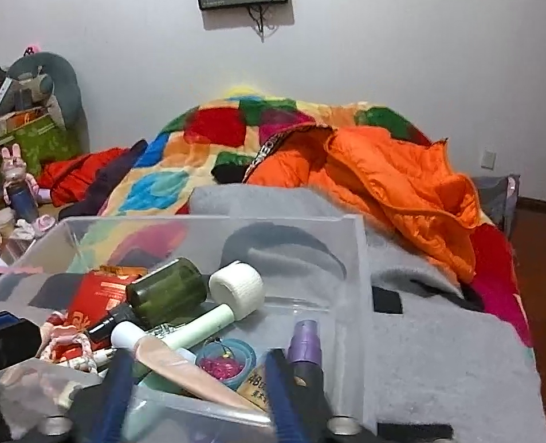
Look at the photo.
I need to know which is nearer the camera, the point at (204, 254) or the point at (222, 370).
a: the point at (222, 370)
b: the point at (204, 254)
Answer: a
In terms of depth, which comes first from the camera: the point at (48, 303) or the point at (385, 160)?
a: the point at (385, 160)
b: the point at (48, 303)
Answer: b
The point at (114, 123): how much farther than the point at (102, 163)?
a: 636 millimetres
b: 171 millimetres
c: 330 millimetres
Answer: a
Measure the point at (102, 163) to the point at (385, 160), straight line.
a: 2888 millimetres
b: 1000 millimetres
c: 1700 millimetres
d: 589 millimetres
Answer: b
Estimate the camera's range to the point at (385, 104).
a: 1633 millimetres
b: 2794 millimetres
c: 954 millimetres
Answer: a
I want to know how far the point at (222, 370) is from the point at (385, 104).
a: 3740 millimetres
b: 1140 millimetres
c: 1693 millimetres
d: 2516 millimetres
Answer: c
